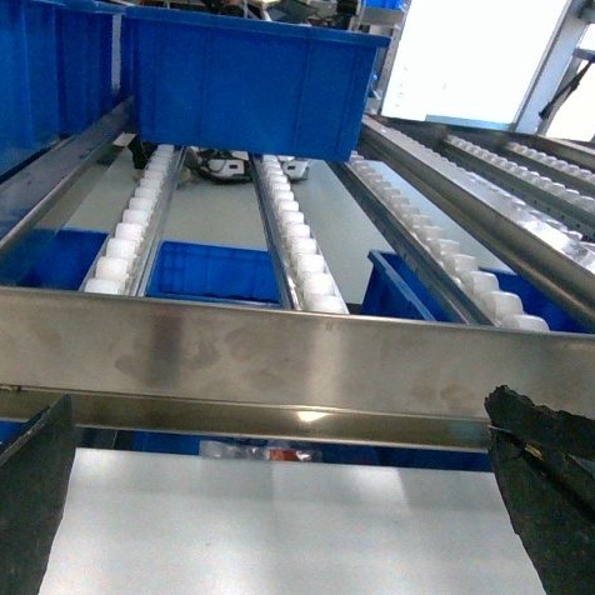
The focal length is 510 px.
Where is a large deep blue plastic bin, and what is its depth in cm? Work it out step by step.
Position in the image: (224, 81)
Endpoints: (135, 72), (366, 99)
Apparent size = sqrt((366 - 135)^2 + (99 - 72)^2) = 233 px
Actual size ≈ 32.6 cm
Depth = focal length * actual size / apparent size = 510 * 32.6 / 233 = 71.4 cm
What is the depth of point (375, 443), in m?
0.30
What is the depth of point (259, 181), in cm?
67.0
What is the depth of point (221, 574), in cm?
33.1
